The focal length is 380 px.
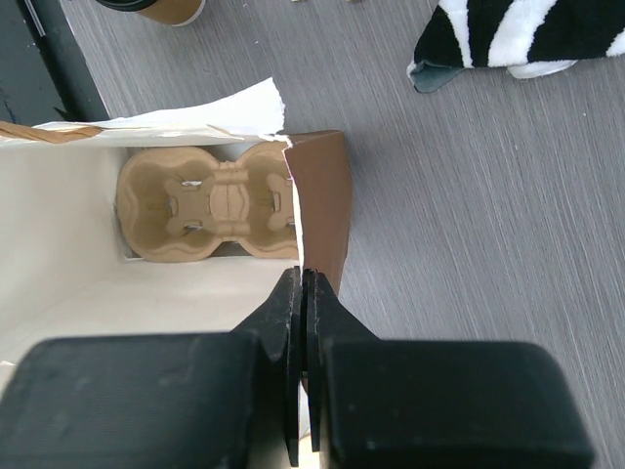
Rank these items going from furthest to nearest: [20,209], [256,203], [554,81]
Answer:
[554,81], [256,203], [20,209]

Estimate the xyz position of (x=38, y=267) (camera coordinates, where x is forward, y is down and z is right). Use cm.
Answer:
(25.0, 2.2, -18.2)

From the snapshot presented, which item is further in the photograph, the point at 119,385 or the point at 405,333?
the point at 405,333

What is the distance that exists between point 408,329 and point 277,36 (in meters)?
0.324

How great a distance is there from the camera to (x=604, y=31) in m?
0.258

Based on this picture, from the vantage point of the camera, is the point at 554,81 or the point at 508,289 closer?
the point at 554,81

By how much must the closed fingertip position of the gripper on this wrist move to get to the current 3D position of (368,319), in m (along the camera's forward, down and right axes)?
(0.263, 0.075, 0.062)

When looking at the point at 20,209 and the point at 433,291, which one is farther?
the point at 433,291

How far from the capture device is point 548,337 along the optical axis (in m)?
0.396

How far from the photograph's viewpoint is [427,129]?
0.366m

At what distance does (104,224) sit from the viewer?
31.5cm

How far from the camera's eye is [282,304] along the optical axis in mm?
105

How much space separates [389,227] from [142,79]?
292 millimetres

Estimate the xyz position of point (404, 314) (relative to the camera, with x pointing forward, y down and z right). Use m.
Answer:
(0.407, 0.085, 0.097)

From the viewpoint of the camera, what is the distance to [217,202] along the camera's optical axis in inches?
12.61

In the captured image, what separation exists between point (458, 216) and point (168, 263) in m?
0.280

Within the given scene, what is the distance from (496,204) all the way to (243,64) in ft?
0.926

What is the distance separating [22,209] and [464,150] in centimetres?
35.8

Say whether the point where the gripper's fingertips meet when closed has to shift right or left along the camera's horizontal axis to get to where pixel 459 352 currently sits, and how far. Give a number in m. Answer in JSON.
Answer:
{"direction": "right", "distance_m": 0.016}

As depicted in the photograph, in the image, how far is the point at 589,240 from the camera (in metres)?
0.371

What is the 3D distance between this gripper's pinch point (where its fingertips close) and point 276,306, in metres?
0.047

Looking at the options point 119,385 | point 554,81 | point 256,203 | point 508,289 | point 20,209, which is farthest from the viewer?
point 508,289

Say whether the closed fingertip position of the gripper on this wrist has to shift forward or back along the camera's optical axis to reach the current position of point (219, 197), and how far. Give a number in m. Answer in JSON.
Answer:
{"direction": "forward", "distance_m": 0.168}

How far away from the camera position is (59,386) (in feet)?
0.106

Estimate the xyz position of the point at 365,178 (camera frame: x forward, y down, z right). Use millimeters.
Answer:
(381, -55, 51)

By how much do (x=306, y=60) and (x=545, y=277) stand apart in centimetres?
32.0

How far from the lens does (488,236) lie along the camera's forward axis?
38.1 centimetres
